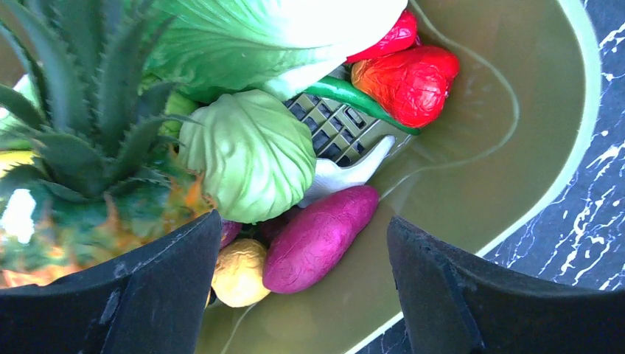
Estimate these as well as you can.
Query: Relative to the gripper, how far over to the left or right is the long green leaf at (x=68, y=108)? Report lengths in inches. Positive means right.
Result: -3.4
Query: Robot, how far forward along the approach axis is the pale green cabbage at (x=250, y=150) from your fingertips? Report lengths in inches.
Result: 2.4
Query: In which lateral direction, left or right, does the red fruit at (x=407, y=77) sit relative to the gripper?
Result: right
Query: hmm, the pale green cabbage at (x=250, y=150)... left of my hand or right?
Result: left
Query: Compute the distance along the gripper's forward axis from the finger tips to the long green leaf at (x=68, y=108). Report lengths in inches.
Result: 0.5
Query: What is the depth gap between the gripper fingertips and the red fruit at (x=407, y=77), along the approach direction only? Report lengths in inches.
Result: 4.5
